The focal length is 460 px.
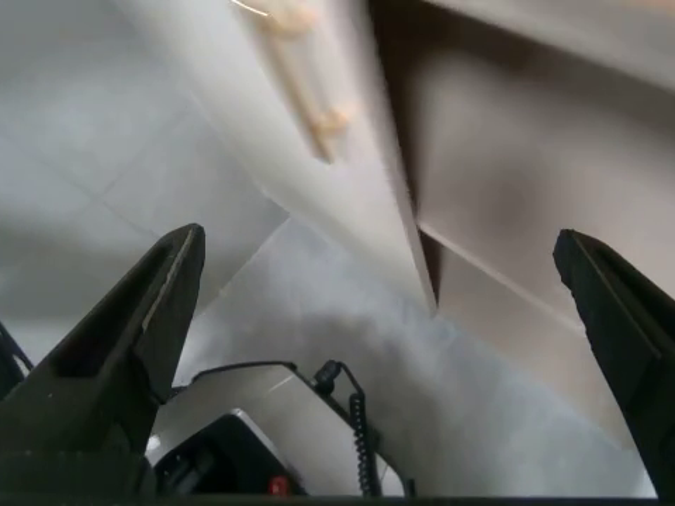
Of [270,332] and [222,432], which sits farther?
[270,332]

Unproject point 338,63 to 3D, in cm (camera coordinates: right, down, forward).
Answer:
(0.1, -11.3, 27.6)

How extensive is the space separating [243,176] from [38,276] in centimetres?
37.4

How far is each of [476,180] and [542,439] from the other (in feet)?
1.568

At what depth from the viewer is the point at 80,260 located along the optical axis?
0.748 meters

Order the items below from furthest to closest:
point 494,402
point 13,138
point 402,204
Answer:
point 494,402 > point 13,138 > point 402,204

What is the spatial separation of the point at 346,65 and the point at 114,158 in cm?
52.8

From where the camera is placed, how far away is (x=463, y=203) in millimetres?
484

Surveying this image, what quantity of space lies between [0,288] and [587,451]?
0.913 metres

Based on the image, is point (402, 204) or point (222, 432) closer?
point (402, 204)

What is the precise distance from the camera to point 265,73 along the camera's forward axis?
14.34 inches

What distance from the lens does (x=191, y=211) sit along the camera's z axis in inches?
33.34

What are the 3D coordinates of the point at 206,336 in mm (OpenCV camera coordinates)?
(-278, 178, 984)

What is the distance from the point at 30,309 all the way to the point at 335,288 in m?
0.522

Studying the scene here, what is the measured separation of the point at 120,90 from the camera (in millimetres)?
630

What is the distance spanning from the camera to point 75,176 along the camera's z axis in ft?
2.162

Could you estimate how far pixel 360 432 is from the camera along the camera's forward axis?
0.632 metres

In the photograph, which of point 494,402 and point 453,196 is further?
point 494,402

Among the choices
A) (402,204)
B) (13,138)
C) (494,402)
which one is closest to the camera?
(402,204)

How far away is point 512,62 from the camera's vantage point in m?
0.517

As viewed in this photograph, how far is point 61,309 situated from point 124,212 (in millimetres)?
199

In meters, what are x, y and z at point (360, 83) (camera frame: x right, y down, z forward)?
(0.015, -0.106, 0.287)

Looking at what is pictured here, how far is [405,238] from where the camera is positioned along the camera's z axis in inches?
19.40
